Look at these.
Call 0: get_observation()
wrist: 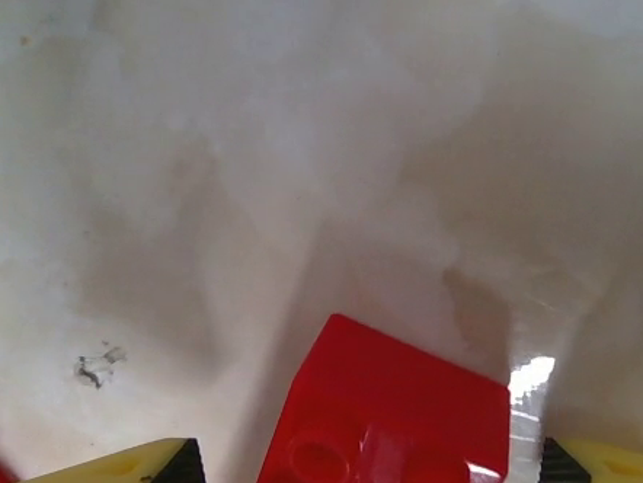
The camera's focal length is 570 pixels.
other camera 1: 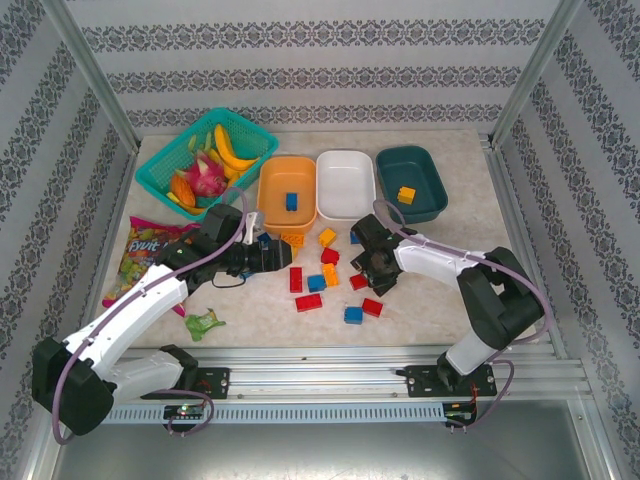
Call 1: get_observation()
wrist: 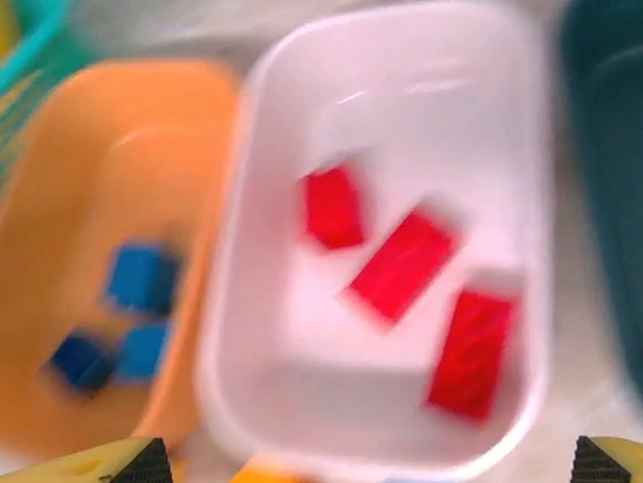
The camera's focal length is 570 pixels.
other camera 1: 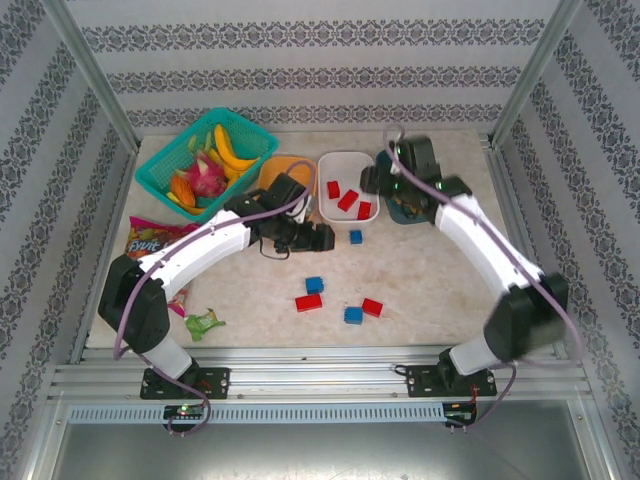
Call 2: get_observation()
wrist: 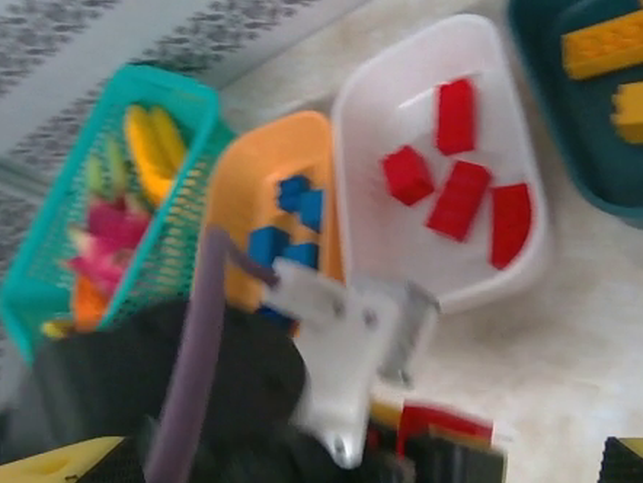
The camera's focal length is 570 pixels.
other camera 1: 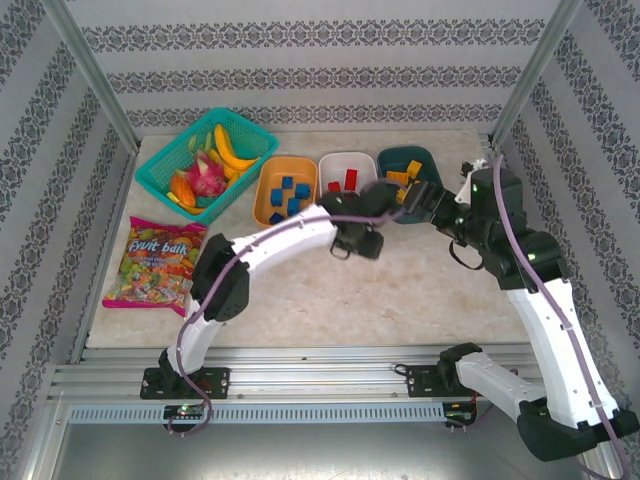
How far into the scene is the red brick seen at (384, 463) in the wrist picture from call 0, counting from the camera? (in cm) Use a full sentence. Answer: The distance between the lens and the red brick seen at (384, 463) in the wrist picture from call 0 is 7.7 centimetres.
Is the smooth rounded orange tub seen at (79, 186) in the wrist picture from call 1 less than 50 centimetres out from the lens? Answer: yes
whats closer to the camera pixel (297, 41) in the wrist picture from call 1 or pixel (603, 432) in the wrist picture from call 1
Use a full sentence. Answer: When pixel (297, 41) in the wrist picture from call 1 and pixel (603, 432) in the wrist picture from call 1 are compared by distance to the camera, the closer is pixel (603, 432) in the wrist picture from call 1.
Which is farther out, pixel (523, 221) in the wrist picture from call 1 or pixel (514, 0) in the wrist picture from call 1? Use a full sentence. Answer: Between pixel (523, 221) in the wrist picture from call 1 and pixel (514, 0) in the wrist picture from call 1, the more distant from the lens is pixel (514, 0) in the wrist picture from call 1.
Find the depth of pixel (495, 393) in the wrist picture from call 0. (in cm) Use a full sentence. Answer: Pixel (495, 393) in the wrist picture from call 0 appears at a camera distance of 8.7 centimetres.
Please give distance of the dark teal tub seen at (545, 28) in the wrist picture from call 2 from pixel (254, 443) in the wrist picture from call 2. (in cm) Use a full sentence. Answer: Measured in 3D, the distance from the dark teal tub seen at (545, 28) in the wrist picture from call 2 to pixel (254, 443) in the wrist picture from call 2 is 45.3 centimetres.
